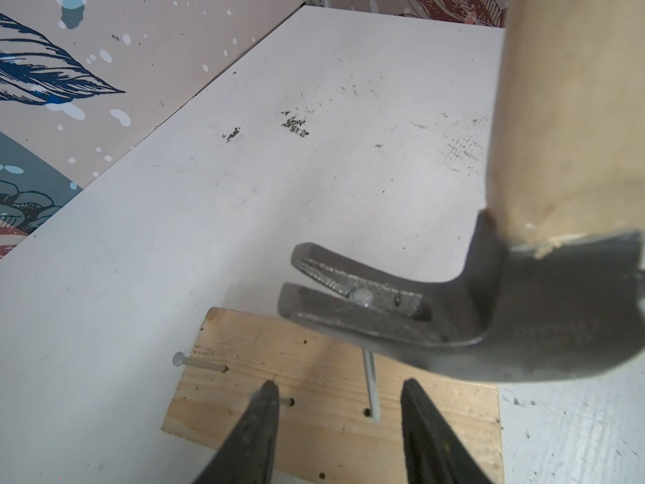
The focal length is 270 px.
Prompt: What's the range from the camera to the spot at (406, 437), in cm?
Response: 8.9 cm

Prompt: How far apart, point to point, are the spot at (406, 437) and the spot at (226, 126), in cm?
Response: 42.0 cm

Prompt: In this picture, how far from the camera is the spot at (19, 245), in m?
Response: 0.378 m

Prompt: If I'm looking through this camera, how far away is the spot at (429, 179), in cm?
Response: 27.8 cm

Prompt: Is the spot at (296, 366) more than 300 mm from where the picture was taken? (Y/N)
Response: N

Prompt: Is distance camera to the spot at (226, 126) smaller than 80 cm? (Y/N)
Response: Y

